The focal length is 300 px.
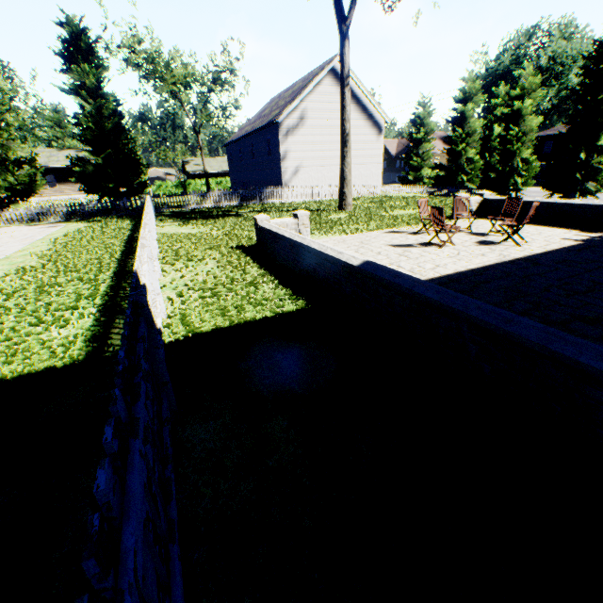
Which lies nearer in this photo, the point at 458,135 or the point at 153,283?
the point at 153,283

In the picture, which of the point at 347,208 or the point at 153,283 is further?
the point at 347,208

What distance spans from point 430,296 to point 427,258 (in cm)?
461

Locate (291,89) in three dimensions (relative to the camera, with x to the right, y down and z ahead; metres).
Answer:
(-0.94, -20.27, 28.77)

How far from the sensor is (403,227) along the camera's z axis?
11.7 metres

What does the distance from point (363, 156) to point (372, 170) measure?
1.59 m

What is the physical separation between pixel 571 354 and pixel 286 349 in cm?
290

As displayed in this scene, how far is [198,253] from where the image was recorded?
31.1ft

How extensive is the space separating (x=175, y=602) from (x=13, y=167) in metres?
28.6

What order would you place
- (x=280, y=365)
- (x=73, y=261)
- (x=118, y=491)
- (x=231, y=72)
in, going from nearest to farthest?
(x=118, y=491)
(x=280, y=365)
(x=73, y=261)
(x=231, y=72)

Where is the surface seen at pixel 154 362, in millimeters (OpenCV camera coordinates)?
(-1345, 558, 2768)

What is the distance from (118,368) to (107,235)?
14616mm

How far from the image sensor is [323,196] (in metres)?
25.5

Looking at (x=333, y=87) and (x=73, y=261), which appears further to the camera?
(x=333, y=87)

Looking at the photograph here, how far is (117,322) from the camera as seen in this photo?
5242mm

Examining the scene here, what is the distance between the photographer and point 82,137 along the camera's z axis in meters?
20.6

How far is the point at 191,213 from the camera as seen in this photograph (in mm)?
20297

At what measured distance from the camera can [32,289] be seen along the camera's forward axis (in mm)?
6898

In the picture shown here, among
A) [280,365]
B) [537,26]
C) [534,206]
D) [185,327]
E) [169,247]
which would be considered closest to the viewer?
[280,365]

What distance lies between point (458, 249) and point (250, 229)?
8.23m

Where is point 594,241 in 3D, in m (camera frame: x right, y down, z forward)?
(8.15, -1.67, 8.40)

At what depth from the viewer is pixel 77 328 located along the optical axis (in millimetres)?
5059

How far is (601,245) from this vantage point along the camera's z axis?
8008mm
